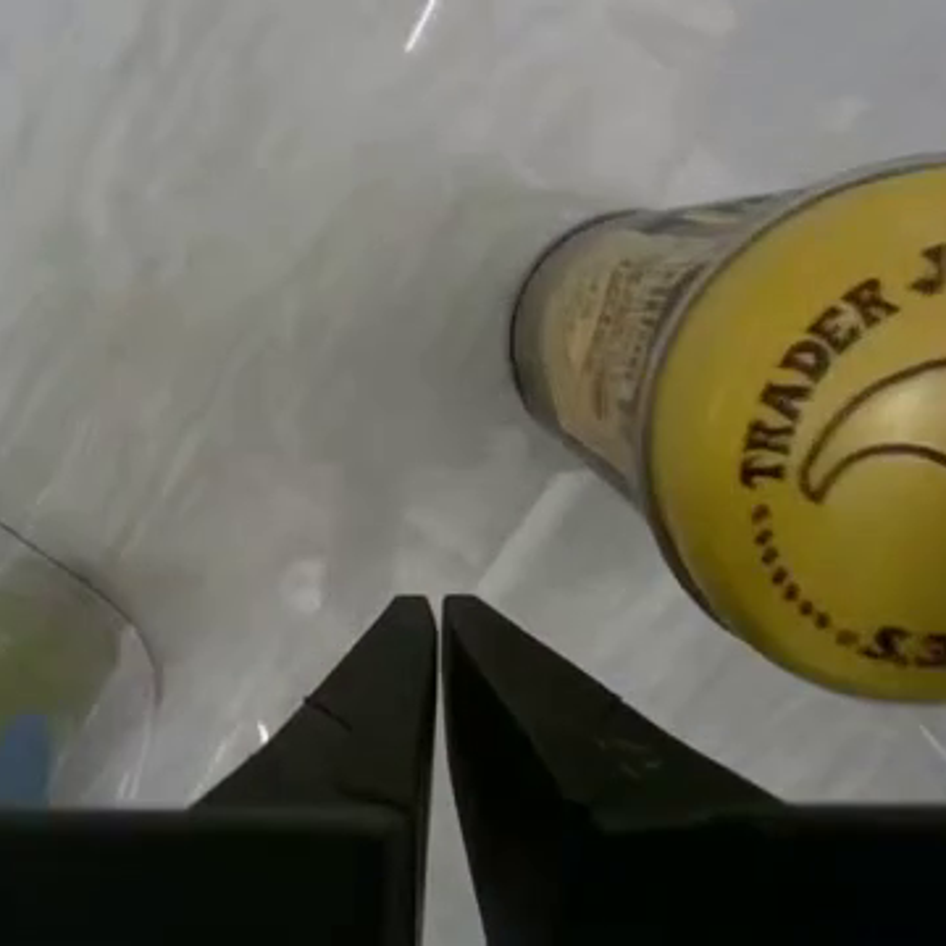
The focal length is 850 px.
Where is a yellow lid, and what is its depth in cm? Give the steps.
Position in the image: (921, 411)
Edges: (921, 172), (921, 697)
Apparent span = 697 - 172 = 525 px
Actual span: about 4.7 cm
Depth = focal length * actual span / apparent span = 850 * 4.7 / 525 = 7.6 cm
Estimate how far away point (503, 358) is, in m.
0.179
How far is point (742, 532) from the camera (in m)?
0.076
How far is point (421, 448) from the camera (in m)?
0.184
